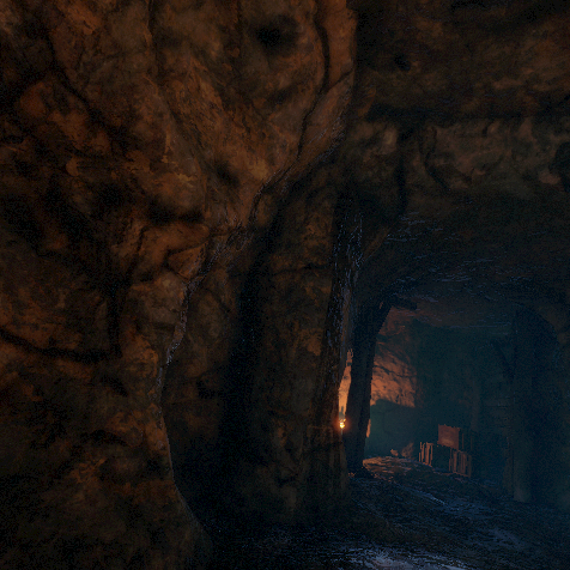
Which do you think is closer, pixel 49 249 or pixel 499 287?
pixel 49 249

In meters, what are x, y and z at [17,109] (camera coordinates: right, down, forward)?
(-1.90, -1.24, 2.66)

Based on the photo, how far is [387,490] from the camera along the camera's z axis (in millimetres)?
6596

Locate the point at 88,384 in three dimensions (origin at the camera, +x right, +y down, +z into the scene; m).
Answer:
(-1.36, 0.69, 2.62)

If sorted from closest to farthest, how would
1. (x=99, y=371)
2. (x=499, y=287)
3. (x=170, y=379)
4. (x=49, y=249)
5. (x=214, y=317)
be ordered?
(x=99, y=371)
(x=49, y=249)
(x=170, y=379)
(x=214, y=317)
(x=499, y=287)

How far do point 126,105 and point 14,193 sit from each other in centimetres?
121

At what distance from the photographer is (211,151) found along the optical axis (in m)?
3.66

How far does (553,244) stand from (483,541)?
472cm

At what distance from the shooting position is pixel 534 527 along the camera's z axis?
6117mm

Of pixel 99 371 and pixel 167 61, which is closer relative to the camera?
pixel 99 371

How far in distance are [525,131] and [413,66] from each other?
1.78 m

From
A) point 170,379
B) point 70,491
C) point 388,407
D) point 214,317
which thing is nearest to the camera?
point 70,491

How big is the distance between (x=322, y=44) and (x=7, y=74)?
2712 millimetres

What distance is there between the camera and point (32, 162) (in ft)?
9.41

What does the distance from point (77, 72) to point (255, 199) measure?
2.27 metres

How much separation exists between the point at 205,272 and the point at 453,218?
4327 millimetres

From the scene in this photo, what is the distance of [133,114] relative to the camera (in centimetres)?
270

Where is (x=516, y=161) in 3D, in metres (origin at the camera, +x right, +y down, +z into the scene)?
(3.03, -1.63, 5.07)

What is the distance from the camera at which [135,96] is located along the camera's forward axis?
2.69m

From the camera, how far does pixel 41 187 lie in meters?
2.97

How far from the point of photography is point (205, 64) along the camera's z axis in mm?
3470

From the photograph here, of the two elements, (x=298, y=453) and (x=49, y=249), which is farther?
(x=298, y=453)

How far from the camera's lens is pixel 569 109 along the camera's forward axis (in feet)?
15.5
